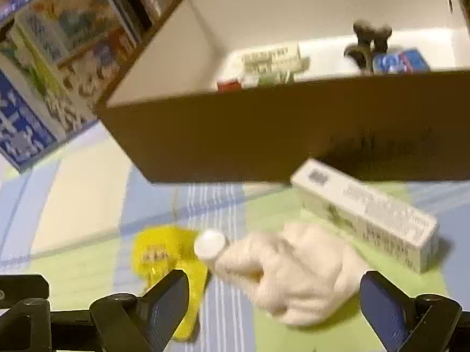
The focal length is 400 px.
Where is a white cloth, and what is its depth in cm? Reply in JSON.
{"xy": [300, 272], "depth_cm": 25.8}
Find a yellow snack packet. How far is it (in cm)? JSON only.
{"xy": [161, 248], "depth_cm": 35.0}
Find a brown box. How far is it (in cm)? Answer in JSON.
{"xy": [404, 125], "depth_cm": 28.6}
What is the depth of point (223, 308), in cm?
31.5
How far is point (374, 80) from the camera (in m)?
0.26
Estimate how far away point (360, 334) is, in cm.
26.7
